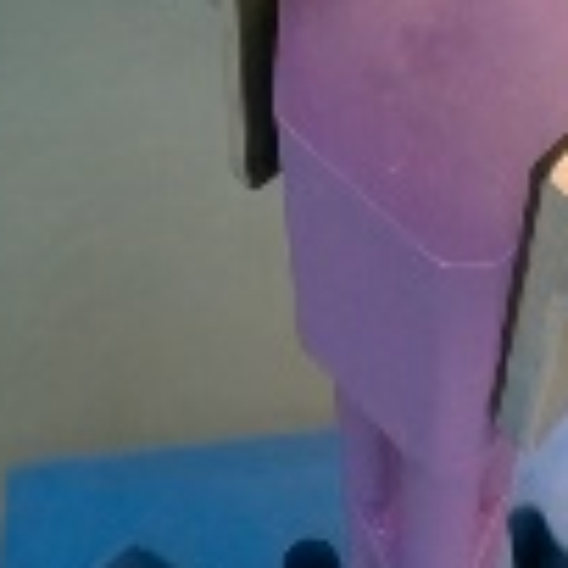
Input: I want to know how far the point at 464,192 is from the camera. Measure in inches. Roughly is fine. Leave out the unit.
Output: 6
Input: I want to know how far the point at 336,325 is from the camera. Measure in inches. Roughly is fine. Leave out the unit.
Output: 7
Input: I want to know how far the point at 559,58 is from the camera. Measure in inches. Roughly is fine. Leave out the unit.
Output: 6
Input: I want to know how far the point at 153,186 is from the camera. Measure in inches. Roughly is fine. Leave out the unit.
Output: 15
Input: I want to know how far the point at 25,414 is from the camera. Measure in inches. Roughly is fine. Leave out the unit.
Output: 14
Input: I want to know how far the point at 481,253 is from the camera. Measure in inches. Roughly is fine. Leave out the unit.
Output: 5
